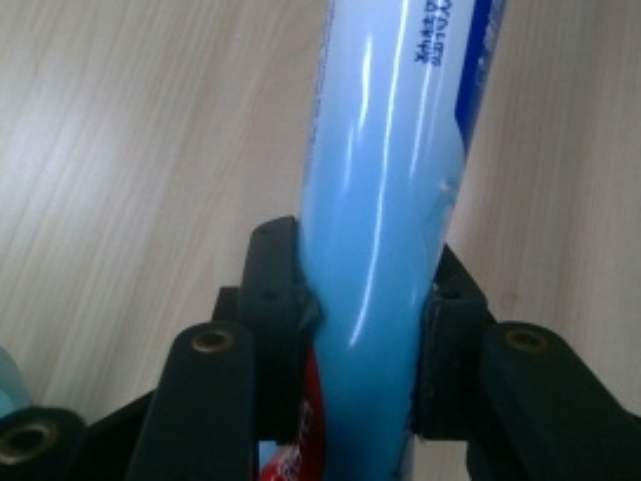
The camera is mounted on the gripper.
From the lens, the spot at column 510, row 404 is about 6 centimeters away.
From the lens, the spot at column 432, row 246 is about 8 centimeters away.
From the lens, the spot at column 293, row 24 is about 22 centimeters away.
